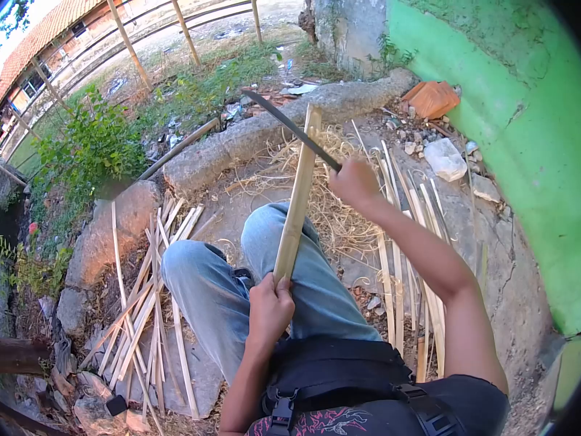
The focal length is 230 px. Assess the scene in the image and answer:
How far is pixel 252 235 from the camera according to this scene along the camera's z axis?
0.395 metres

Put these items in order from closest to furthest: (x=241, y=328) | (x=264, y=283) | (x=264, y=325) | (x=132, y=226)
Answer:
(x=264, y=325)
(x=264, y=283)
(x=241, y=328)
(x=132, y=226)

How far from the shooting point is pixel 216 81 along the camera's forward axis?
1287 mm

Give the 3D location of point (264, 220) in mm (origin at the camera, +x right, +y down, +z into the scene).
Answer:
(-45, 5, 394)

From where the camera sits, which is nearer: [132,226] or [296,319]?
[296,319]

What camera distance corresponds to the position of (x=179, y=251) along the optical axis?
38.1 cm

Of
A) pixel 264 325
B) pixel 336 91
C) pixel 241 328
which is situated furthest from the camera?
pixel 336 91

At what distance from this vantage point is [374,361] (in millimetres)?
286

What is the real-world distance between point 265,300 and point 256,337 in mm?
61

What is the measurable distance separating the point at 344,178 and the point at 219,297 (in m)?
0.315

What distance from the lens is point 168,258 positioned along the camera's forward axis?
38.1 cm

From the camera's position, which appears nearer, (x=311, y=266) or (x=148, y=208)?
(x=311, y=266)

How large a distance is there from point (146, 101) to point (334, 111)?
8.117 ft

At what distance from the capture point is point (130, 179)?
45.82 inches

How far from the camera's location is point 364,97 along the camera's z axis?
1.181 meters

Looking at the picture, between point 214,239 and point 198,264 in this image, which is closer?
point 198,264

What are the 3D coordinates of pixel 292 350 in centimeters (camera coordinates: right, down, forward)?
(0.7, 23.7, 35.2)

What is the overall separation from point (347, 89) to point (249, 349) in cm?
141.6

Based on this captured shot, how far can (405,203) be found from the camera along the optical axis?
3.082ft

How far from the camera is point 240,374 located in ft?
0.950

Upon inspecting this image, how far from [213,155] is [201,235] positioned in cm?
39.7

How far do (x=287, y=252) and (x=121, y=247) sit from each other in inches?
39.10

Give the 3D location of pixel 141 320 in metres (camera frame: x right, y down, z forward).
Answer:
(-0.607, 0.428, 0.705)
